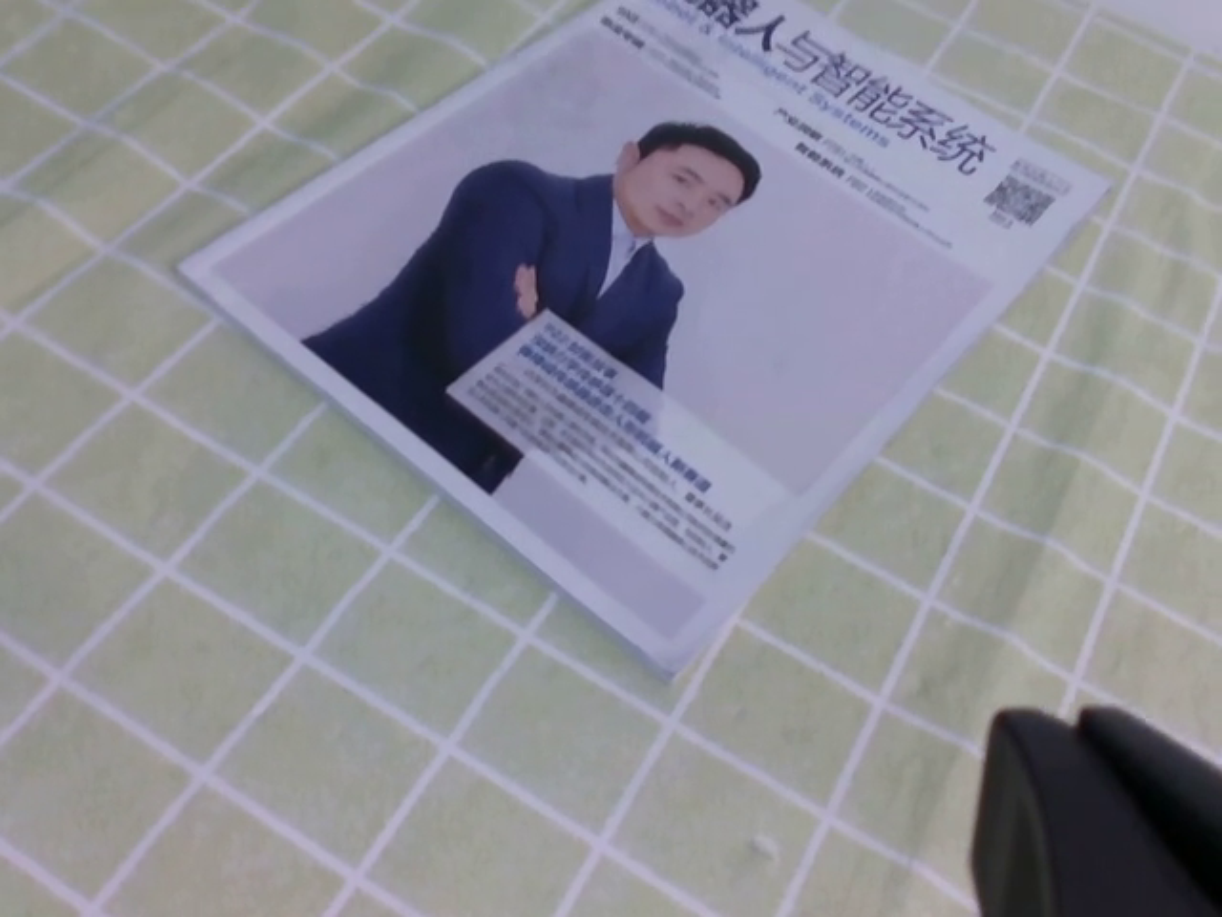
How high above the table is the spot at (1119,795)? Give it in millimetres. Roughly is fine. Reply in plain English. Its height is 219 mm.
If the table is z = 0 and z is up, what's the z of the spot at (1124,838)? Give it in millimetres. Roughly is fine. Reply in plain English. Its height is 222 mm.
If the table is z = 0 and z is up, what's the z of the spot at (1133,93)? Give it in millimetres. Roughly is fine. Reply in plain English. Its height is 0 mm.
